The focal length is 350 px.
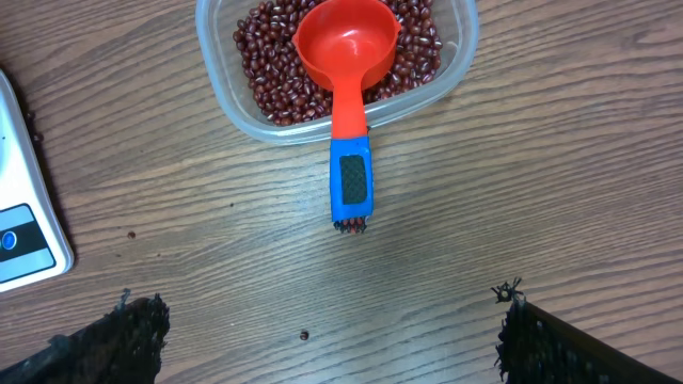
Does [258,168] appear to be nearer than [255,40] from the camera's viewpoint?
No

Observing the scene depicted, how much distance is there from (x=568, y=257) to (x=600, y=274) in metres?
0.028

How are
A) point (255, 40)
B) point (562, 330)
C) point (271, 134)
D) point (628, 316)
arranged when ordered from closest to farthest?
point (562, 330)
point (271, 134)
point (255, 40)
point (628, 316)

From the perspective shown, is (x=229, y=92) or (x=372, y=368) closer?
(x=229, y=92)

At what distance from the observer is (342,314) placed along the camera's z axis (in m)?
0.281

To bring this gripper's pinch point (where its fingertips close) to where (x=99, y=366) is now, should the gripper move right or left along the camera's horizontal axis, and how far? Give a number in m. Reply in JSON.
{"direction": "left", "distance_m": 0.048}

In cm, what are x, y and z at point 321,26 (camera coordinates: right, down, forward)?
(-1.2, -11.1, 23.3)

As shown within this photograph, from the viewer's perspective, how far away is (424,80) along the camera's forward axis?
0.232m

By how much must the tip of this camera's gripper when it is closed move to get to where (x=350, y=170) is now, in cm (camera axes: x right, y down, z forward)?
(0.6, -4.6, 9.1)

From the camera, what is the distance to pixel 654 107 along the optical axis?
0.259 metres

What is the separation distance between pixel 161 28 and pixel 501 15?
26.9cm

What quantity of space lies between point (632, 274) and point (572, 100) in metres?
0.143

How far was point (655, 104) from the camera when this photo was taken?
259 mm

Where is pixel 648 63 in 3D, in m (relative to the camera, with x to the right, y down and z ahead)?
(0.233, -0.095, 0.258)

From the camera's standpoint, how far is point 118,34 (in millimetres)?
282

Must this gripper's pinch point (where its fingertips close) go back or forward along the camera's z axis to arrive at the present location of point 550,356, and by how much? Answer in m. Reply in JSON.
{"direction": "back", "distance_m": 0.019}

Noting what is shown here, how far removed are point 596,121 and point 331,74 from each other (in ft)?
0.688

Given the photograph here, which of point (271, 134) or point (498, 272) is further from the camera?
point (498, 272)

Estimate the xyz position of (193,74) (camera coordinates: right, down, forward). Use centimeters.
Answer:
(-11.8, -9.4, 28.0)

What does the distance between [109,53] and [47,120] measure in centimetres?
7.8

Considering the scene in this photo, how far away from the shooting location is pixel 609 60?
10.24 inches

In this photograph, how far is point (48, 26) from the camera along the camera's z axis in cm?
28.6

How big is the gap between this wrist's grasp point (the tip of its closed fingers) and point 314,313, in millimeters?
200

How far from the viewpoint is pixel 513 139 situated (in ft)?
0.875

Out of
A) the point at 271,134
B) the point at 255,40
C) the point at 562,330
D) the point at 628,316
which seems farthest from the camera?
the point at 628,316

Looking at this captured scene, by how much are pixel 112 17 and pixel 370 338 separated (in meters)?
0.338

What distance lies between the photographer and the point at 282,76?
247mm
